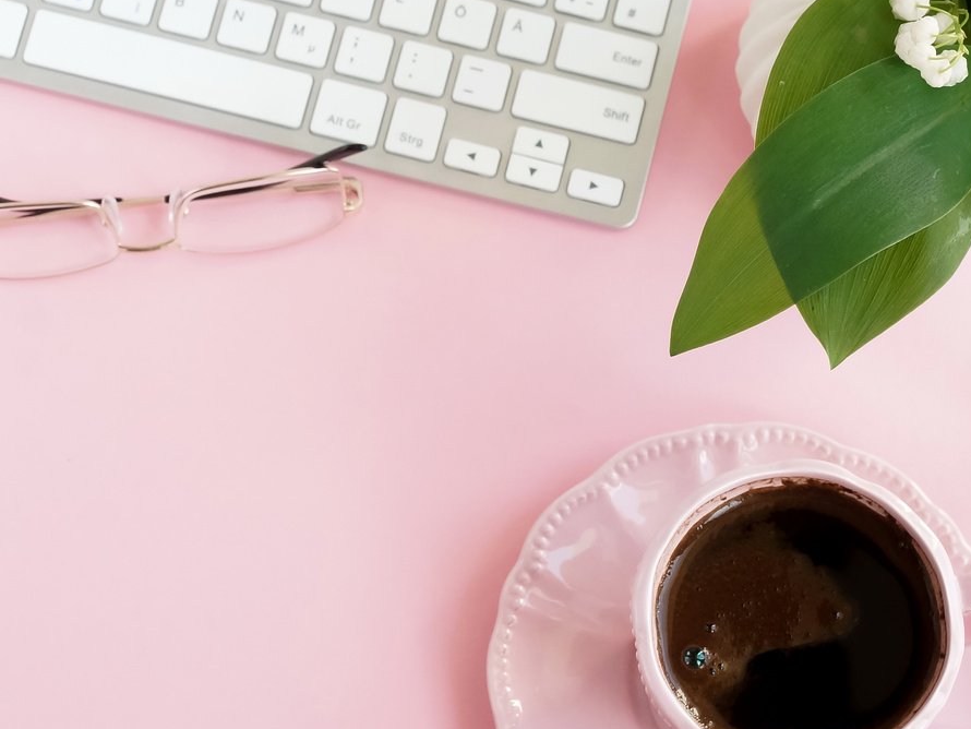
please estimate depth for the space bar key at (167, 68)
Around 58.0 cm

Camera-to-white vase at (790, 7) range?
Around 53.0 cm

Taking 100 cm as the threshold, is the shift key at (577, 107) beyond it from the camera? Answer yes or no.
No

